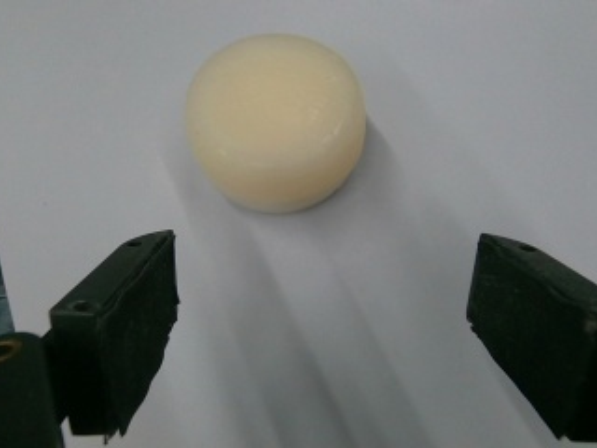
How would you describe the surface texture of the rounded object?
Smooth and slightly shiny
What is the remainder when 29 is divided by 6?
5
what is distance of point (x=562, y=124) to the camera
In m, please. Answer in JSON.
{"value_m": 0.175}
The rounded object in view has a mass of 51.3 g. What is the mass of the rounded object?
51.3 g
Depth to the soap at (x=278, y=122), please. In m, please. Answer in JSON.
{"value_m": 0.137}
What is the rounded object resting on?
It is resting on a plain, pale surface.
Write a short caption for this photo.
A rounded cream-colored object sits on a pale surface in front of a robot gripper's open black fingers.
Given point (x=103, y=318) and point (x=411, y=419), return the one closer to the camera. Answer in JSON.
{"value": "point (x=103, y=318)"}
What's the camera depth reading for point (x=327, y=258)? In m, please. Answer in JSON.
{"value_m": 0.154}
